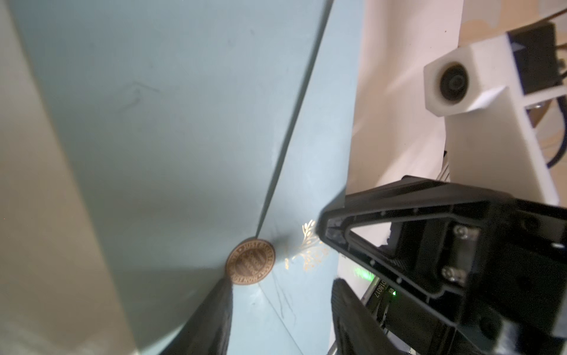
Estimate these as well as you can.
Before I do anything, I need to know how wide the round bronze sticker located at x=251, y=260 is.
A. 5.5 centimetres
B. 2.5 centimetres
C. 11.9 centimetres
B.
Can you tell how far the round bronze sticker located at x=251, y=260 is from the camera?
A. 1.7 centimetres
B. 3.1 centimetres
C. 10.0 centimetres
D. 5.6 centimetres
C.
